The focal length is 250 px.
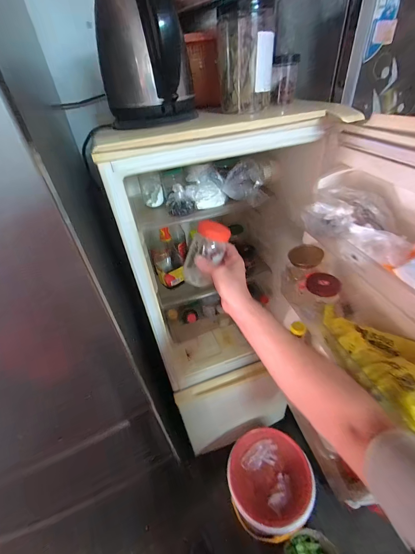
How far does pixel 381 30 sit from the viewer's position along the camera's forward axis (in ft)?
2.033

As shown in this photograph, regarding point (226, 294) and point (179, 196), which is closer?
point (226, 294)

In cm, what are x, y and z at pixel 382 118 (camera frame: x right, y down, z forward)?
(30.6, -27.6, 44.1)

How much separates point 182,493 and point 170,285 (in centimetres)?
93.1

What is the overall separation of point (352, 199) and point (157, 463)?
124.4 centimetres

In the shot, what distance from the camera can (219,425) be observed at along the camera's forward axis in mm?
1290

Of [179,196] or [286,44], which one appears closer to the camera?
[179,196]

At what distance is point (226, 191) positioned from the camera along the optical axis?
73.3cm

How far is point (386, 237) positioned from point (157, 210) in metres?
0.629

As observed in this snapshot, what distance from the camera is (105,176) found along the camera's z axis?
444mm

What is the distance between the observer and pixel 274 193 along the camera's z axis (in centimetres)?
83.6

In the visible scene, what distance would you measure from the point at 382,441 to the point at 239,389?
3.590ft

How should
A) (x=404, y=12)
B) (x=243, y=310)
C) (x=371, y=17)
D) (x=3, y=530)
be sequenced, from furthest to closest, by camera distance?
(x=3, y=530) → (x=404, y=12) → (x=371, y=17) → (x=243, y=310)

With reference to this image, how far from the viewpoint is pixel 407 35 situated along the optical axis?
722 millimetres

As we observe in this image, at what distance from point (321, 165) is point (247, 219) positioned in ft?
1.477

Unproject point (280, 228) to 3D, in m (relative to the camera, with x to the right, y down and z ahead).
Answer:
(0.242, -0.161, 0.838)

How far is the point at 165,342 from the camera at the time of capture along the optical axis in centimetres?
77.9

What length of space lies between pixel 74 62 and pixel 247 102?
543 mm

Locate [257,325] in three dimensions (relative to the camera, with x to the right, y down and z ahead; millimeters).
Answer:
(81, 80, 410)

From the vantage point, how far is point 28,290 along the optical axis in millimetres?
1063

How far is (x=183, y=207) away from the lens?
2.318ft

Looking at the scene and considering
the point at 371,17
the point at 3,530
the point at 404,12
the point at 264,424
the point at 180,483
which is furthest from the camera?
the point at 264,424

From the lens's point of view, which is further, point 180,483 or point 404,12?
point 180,483
